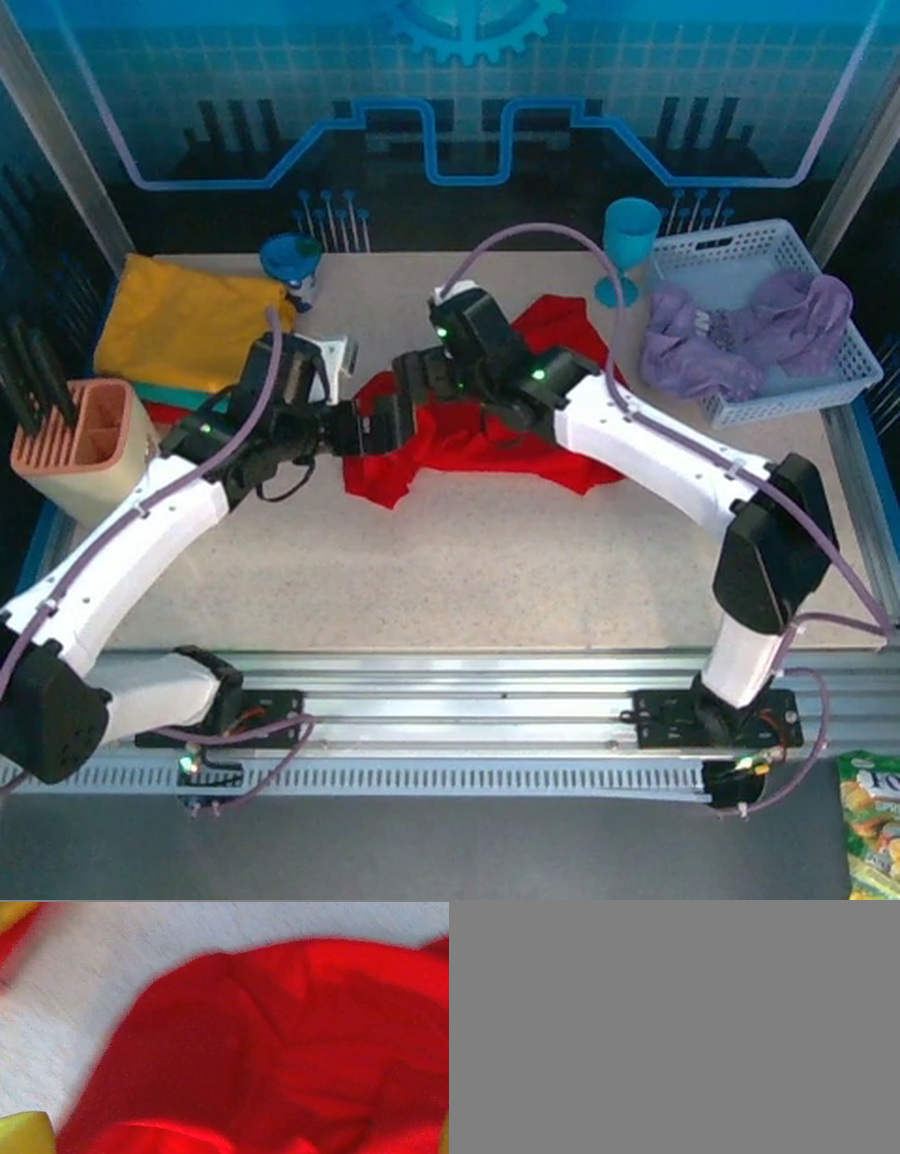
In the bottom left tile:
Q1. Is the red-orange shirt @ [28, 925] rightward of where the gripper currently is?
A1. no

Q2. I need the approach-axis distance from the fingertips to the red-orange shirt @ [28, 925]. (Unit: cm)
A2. 28.7 cm

